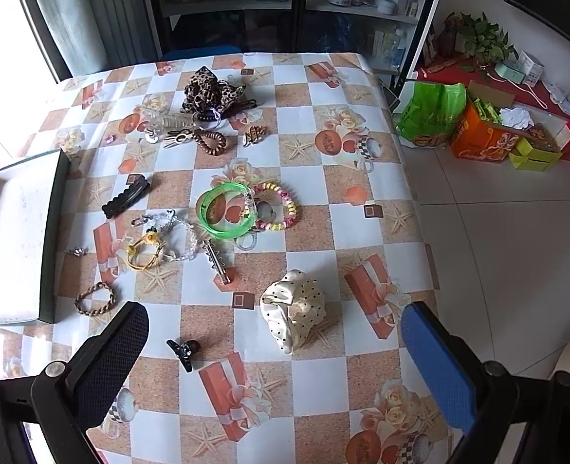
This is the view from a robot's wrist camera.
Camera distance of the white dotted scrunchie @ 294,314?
29.0 centimetres

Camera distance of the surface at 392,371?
30.1 centimetres

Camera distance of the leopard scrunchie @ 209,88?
43.4 centimetres

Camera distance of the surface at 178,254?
35.6 centimetres

